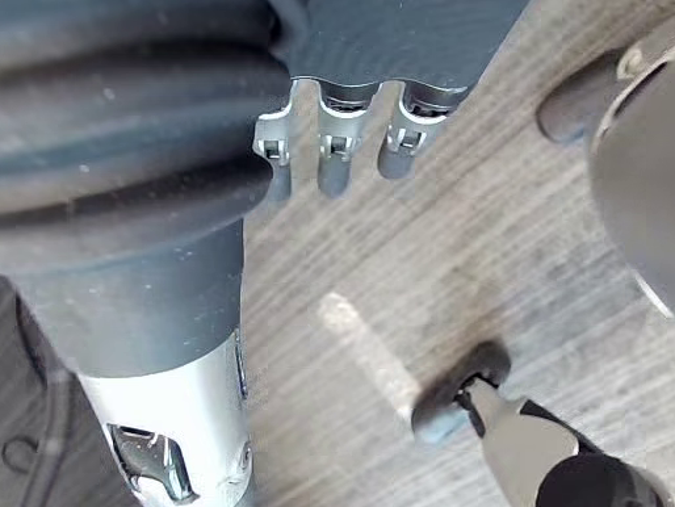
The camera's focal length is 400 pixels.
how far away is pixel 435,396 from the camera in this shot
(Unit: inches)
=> I'd say 24.7 inches.
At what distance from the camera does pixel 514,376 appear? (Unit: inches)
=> It's 24.0 inches away.
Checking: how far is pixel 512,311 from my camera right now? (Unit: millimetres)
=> Maybe 592 millimetres.
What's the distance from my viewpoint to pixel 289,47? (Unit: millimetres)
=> 65 millimetres, roughly.
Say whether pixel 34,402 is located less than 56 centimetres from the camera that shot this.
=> No.
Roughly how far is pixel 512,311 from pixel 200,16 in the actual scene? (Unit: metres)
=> The distance is about 0.619 metres.
